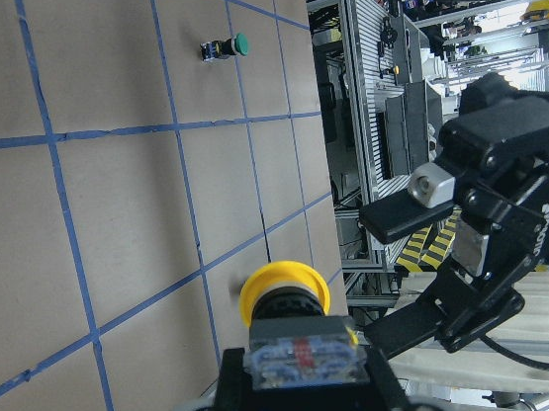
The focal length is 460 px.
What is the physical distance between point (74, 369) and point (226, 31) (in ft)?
2.093

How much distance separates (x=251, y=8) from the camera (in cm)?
97.6

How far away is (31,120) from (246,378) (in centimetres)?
46.3

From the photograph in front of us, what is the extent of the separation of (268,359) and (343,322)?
0.099 feet

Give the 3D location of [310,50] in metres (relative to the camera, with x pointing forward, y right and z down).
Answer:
(1.277, 0.098, -0.426)

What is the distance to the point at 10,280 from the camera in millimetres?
466

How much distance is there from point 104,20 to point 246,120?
38.2cm

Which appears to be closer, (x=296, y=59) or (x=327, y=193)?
(x=296, y=59)

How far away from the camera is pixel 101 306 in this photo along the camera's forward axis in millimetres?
573

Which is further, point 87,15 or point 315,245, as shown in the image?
point 315,245

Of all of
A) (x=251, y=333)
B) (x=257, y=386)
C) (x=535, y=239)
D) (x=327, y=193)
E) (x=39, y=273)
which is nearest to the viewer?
(x=257, y=386)

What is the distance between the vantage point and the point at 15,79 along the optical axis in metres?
0.481

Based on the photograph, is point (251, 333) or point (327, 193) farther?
point (327, 193)

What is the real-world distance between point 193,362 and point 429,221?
594 mm

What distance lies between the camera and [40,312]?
495 millimetres

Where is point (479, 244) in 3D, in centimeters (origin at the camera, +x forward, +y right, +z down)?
(24.6, 10.9, 2.1)

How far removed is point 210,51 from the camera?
0.792 metres

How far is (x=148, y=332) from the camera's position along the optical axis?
2.133ft

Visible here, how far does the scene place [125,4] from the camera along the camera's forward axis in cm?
63.3

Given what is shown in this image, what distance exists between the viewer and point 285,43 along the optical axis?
1.127 metres

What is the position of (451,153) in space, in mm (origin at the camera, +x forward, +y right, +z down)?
(243, 93, -27)

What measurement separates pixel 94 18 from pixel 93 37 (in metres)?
0.024

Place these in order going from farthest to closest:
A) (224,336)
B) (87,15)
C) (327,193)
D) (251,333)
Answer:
(327,193) > (224,336) > (87,15) > (251,333)
